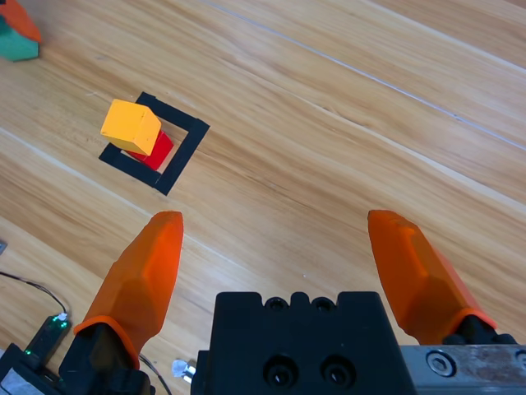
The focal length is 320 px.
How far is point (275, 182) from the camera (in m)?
0.385
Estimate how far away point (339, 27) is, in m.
0.421
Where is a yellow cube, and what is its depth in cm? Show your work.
Pixel: (130, 127)
Edges: (123, 149), (139, 104)
Apparent span = √((139 − 123)² + (149 − 104)²) = 48 px
Real span ≈ 5.0 cm
Distance from the camera = focal length × real span ÷ apparent span = 320 × 5.0 ÷ 48 = 33.3 cm
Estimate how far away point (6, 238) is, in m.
0.382
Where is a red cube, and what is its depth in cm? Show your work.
Pixel: (163, 146)
Edges: (140, 161), (171, 142)
Apparent span = √((171 − 140)² + (161 − 142)²) = 36 px
Real span ≈ 4.4 cm
Distance from the camera = focal length × real span ÷ apparent span = 320 × 4.4 ÷ 36 = 39.1 cm
